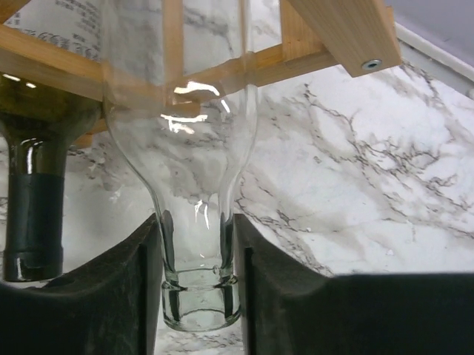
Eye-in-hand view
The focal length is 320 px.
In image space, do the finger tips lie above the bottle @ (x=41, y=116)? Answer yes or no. No.
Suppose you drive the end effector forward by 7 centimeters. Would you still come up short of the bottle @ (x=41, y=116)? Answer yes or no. no
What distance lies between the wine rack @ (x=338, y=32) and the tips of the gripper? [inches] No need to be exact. 4 inches from the fingertips.
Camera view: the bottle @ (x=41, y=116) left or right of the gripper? left
